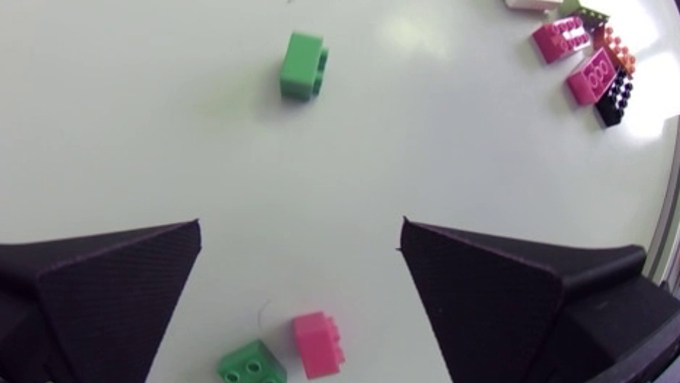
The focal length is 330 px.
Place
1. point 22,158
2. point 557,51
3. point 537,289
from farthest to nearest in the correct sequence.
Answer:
point 557,51 > point 22,158 > point 537,289

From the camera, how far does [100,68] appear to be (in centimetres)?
17.9

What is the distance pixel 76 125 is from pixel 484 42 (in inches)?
12.47

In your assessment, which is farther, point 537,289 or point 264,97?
point 264,97

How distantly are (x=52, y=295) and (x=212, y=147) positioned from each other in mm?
163

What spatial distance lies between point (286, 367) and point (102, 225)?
0.507 feet

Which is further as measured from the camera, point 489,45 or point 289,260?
point 489,45

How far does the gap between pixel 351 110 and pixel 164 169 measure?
0.125 meters

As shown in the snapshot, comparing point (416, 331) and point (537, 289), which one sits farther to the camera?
point (416, 331)

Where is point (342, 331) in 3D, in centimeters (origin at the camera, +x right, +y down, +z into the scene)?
(0.4, 9.1, 20.1)

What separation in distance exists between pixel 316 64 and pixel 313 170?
64 mm

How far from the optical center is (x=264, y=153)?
197mm

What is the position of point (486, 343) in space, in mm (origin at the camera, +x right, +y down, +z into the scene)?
(36, 37, 68)

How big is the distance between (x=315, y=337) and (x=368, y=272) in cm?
5.5

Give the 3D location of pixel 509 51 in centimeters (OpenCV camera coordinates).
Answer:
(14.4, -10.7, 22.8)

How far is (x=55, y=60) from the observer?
172 millimetres

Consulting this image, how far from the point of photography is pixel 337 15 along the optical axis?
0.206 m

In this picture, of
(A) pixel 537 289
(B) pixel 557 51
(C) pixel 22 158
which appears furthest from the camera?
(B) pixel 557 51

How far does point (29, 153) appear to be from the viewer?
0.168 meters

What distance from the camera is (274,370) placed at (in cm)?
17.7

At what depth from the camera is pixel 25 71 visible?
166mm

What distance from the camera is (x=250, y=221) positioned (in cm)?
19.4

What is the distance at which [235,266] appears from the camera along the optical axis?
192 millimetres
